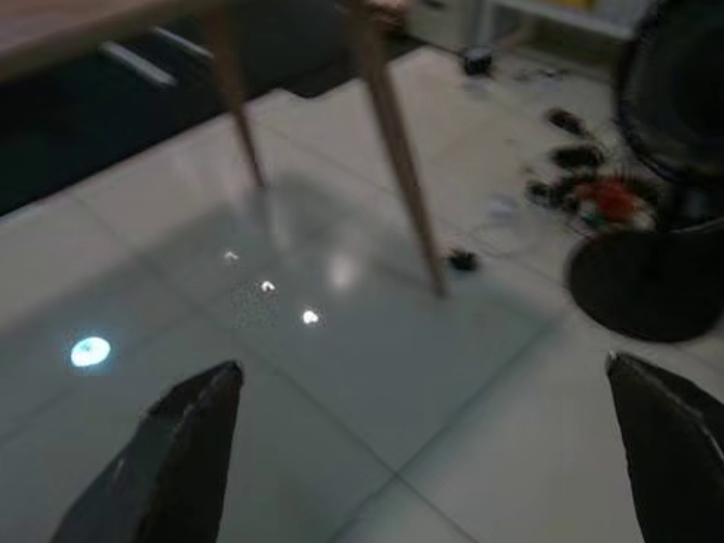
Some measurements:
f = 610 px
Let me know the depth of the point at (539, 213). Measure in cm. 138.8
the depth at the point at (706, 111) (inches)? 36.0
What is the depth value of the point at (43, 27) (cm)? 48.7
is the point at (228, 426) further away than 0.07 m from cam Yes
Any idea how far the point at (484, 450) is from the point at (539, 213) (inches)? 25.3
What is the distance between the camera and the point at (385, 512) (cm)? 88.7
